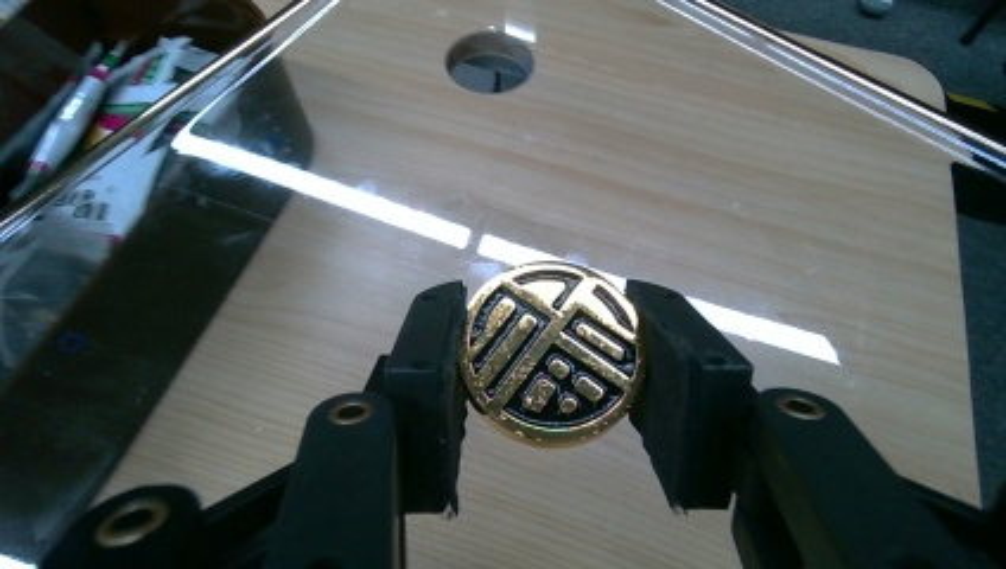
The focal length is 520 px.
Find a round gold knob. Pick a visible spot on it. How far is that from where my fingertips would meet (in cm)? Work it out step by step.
Where the fingertips would meet: pixel (542, 314), depth ≈ 11.2 cm
Round gold knob: pixel (549, 340), depth ≈ 8.7 cm
Ahead = object depth − fingertip depth = 8.7 − 11.2 = -2.5 cm
Right of the fingertips ≈ -0.1 cm
Down from the fingertips ≈ 0.3 cm
Distance = √(ahead² + right² + down²) = √((-2.5)² + (-0.1)² + 0.3²) = 2.5 cm
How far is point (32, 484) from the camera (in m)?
0.165
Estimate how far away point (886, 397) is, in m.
0.214
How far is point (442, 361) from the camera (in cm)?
7.3
